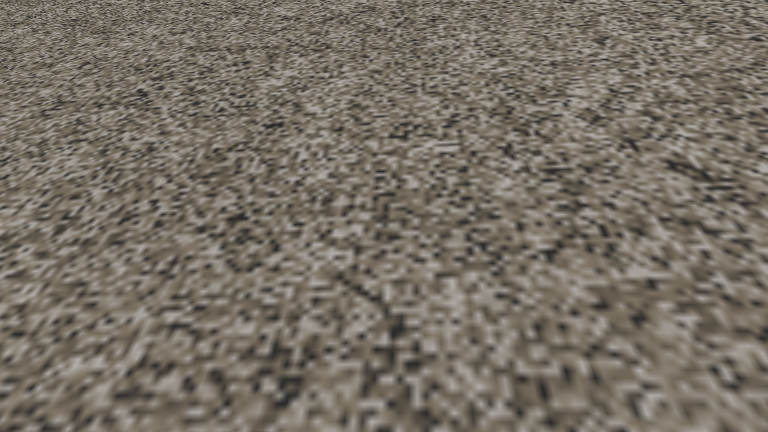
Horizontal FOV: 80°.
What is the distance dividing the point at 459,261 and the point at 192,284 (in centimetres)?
29.3

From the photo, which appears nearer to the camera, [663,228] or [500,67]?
[663,228]

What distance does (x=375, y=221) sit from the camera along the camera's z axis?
21.98 inches

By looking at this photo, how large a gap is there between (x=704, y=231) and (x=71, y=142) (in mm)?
933

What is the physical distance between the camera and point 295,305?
1.545ft

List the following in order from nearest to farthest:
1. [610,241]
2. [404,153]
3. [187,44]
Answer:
[610,241], [404,153], [187,44]

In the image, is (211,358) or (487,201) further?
(487,201)

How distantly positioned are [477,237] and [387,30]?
2.316 feet

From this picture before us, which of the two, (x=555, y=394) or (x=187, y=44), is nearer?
(x=555, y=394)

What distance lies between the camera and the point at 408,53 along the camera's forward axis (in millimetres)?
943

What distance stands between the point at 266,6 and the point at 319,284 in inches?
42.20

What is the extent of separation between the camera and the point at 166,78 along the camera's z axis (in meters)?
0.961

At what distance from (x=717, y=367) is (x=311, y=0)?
126.6 centimetres

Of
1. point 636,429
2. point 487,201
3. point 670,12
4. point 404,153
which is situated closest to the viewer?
point 636,429

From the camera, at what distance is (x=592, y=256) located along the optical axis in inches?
19.06

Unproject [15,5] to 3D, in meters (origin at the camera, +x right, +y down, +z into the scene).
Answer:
(-1.262, -0.721, 1.580)

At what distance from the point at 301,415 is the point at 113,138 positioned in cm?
63.2

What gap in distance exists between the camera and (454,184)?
1.965ft

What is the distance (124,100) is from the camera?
35.28 inches

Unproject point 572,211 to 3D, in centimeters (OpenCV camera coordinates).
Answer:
(22.0, -0.5, 54.0)

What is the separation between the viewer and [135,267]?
0.536 m

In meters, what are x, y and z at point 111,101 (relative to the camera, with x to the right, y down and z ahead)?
(-0.530, -0.223, 0.898)

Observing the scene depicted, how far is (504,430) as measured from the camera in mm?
358
